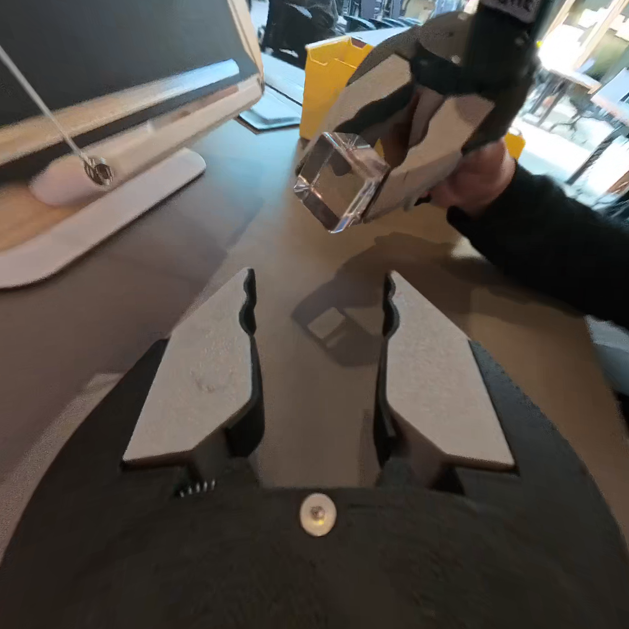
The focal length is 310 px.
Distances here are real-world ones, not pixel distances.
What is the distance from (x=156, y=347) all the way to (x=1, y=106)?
11.1cm

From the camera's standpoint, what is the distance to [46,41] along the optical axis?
0.12m

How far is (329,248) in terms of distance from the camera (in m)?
0.29

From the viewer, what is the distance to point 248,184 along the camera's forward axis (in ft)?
1.05

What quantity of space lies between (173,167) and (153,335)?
19.4 cm

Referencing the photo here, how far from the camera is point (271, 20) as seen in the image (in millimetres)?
1634

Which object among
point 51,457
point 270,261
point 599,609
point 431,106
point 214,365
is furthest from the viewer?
point 270,261

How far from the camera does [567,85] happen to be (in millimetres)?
4296

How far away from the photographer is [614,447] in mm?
229

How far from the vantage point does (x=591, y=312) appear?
0.32 meters

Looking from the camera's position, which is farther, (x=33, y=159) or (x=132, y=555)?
(x=33, y=159)

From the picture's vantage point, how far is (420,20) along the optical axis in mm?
4406

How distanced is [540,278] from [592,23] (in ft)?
23.70

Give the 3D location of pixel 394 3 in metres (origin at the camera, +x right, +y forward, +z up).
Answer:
(0.855, 3.137, 3.375)

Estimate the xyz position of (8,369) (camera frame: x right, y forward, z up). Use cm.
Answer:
(-15.3, 15.8, -2.6)

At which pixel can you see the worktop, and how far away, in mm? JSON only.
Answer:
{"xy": [271, 218], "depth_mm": 293}

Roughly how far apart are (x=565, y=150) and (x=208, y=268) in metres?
5.55

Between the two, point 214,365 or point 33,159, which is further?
point 33,159
